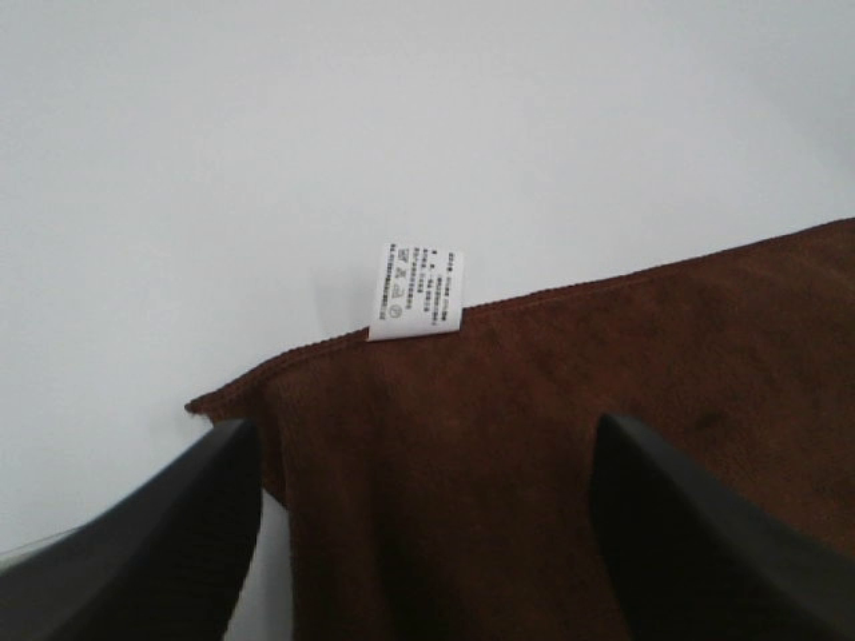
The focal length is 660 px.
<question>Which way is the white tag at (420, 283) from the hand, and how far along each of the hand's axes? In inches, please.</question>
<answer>0.0 in left, 0.2 in up and 3.3 in forward.</answer>
